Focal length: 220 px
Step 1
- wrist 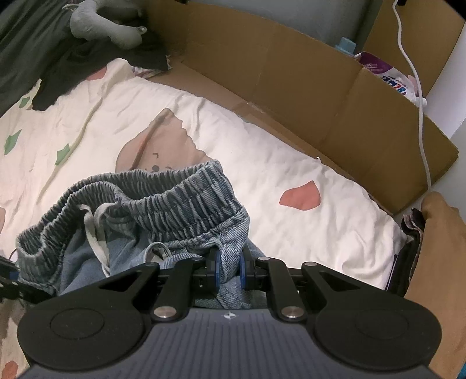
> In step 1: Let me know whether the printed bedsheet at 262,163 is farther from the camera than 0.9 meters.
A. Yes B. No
B
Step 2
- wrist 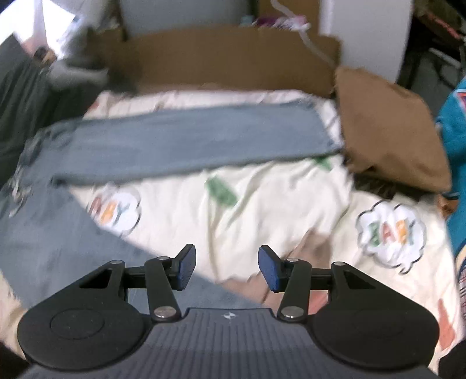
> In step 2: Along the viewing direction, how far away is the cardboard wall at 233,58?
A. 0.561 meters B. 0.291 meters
A
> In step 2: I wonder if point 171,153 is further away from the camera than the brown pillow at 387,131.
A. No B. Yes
B
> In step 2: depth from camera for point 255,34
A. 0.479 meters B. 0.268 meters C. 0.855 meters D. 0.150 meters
A
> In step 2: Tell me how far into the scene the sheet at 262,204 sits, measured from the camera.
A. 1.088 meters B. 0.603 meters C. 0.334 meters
C
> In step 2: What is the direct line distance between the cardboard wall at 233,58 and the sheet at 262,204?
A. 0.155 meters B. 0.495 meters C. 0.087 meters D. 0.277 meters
B
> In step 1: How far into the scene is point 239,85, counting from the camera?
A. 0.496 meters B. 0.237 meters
A
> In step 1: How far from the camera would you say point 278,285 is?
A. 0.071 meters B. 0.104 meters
A
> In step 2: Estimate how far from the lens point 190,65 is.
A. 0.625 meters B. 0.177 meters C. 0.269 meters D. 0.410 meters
A
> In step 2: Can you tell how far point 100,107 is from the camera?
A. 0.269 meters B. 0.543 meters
B
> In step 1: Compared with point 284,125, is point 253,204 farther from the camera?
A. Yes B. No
B
